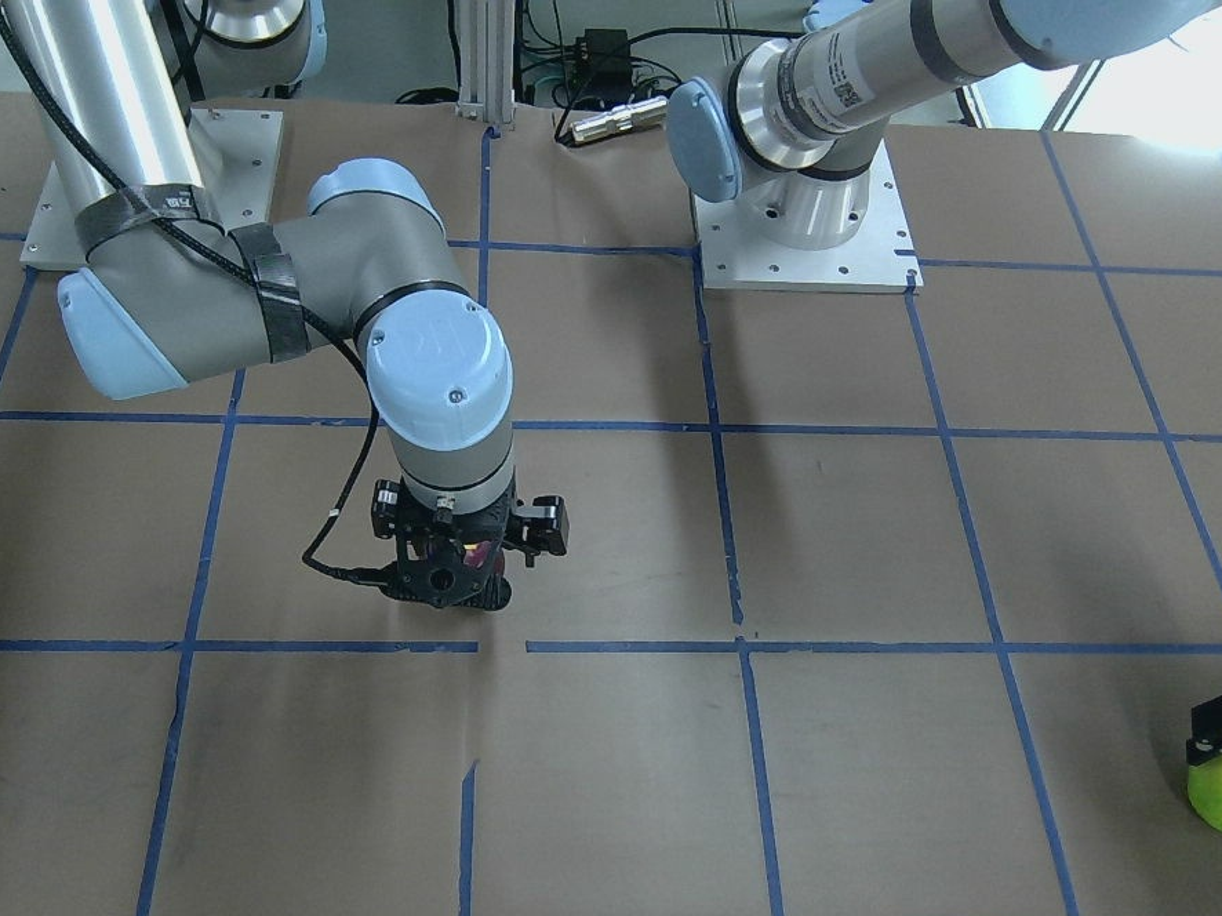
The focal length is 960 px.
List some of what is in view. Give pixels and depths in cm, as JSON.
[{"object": "black power adapter", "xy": [599, 62], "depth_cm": 228.6}]
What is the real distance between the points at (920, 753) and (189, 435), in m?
0.741
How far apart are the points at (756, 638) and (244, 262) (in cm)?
54.8
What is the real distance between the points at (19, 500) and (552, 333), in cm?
54.8
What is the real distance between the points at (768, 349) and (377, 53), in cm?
168.1
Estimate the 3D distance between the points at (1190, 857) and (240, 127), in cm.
121.9
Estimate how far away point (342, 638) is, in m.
0.851
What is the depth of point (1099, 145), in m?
1.227
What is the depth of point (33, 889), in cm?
73.8
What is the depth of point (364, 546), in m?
0.897
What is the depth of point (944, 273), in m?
1.100
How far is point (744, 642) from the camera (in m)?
0.866
